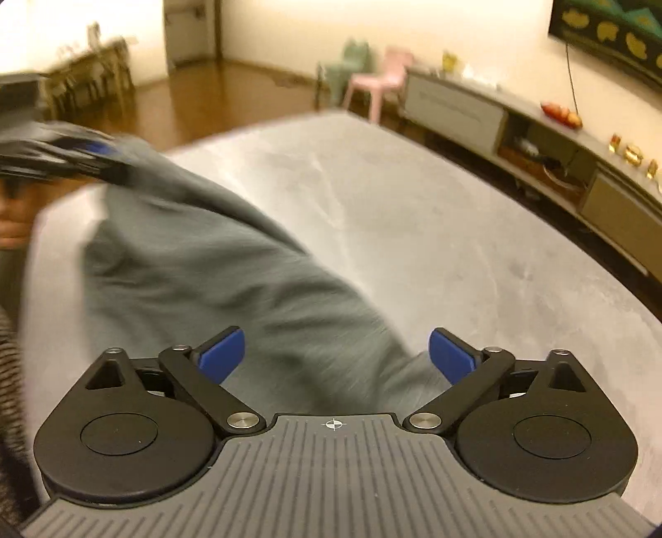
What's the z-distance of point (308, 216) from the camera? Measure in centimetres. Roughly is fine.
Answer:
40 centimetres.
Range to point (517, 225)? Measure in centimetres. Roughly is fine.
Answer:
40 centimetres.
How far off is point (383, 244) from whoever took this picture? Measure in centimetres. Roughly is fine.
Answer:
36 centimetres.
In three-dimensional space, how far apart are point (383, 244) and point (308, 216)? Measure in centimetres. Roughly is fine.
Answer:
11 centimetres.
Range to point (420, 284)? Measure in centimetres. Roughly is fine.
Answer:
32 centimetres.
How far is point (390, 521) from me, looking through this camera? Measure in centimetres. Roughly is fine.
Answer:
4 centimetres.
What's the z-distance of point (569, 183) from the camera? Measure in centimetres. Roughly is fine.
Answer:
111 centimetres.
